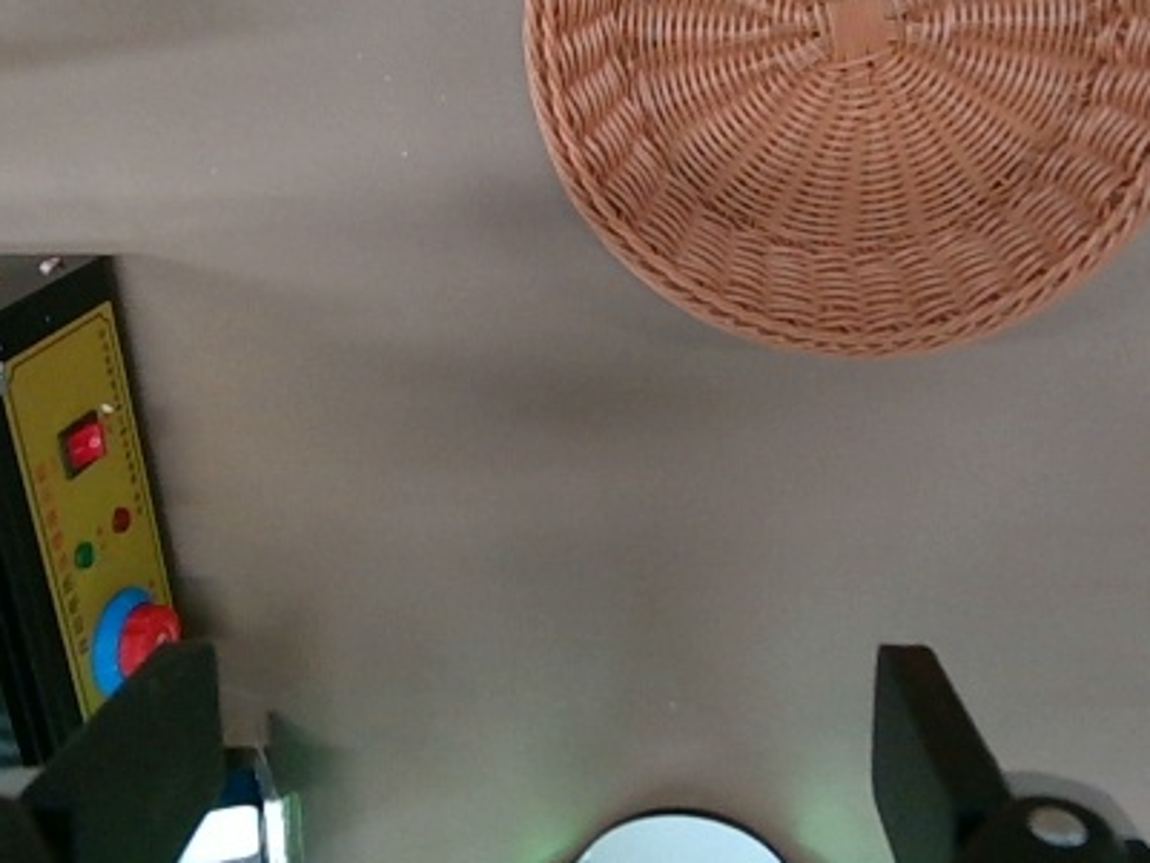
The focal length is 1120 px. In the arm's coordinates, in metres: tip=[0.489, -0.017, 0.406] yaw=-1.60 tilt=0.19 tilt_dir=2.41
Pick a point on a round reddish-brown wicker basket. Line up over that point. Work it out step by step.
Round reddish-brown wicker basket: pixel (876, 30)
Going straight down, the gripper lands at: (710, 163)
Gap right in the picture ≈ 0.075 m
Gap up in the picture ≈ 0.063 m
Picture right, in the arm's axes = (cos(yaw), sin(yaw)) = (cos(-1.60), sin(-1.60)) = (-0.029, -1.000)
Picture up, in the arm's axes = (-sin(yaw), cos(yaw)) = (1.000, -0.029)
Move = gap right * picture right + gap up * picture up = 0.075 * (-0.029, -1.000) + 0.063 * (1.000, -0.029) = (0.061, -0.077) m
Target = tip + move = (0.489, -0.017) + (0.061, -0.077) = (0.550, -0.094) m
Distance to move = sqrt(0.061^2 + (-0.077)^2) = 0.098 m
Lined up before the move (within 0.02 m)? 0.098 >= 0.02, so no
